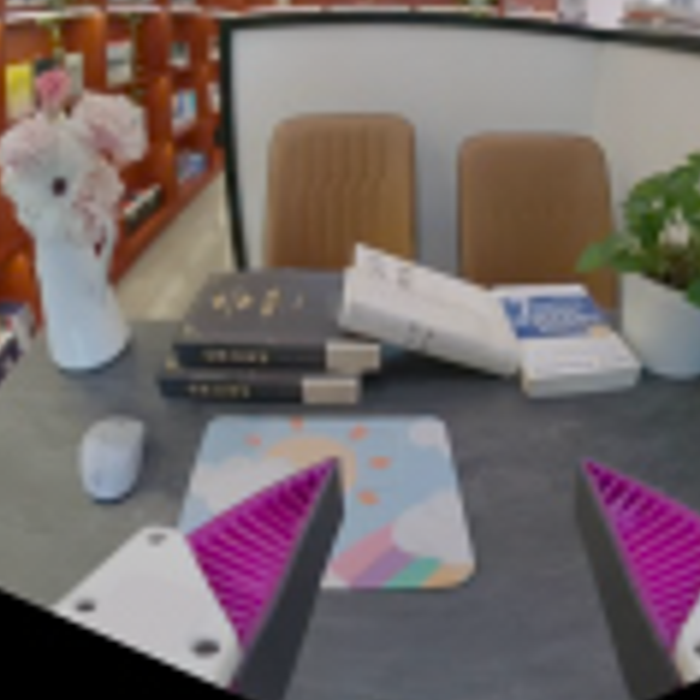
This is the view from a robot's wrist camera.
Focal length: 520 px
- How far from the camera would you say the smaller blue-and-white book located at (572, 352) is in mm? A rough figure will do.
- 573 mm
- distance from camera to the white figurine located at (68, 222) in mm? A rough figure will do.
- 486 mm
- Depth estimate for the grey table located at (501, 584), please. [mm] A rough figure will do.
- 376 mm
- how far away is the light-coloured booklet located at (382, 495) from the camera in this shot
[mm] A rough figure will do.
- 464 mm
- Between point (424, 74) and the open book located at (430, 311), which is further from where the shot was taken?
- point (424, 74)
- What depth does the camera see the small pale mouse located at (109, 459) at in mm? A rough figure will do.
- 463 mm
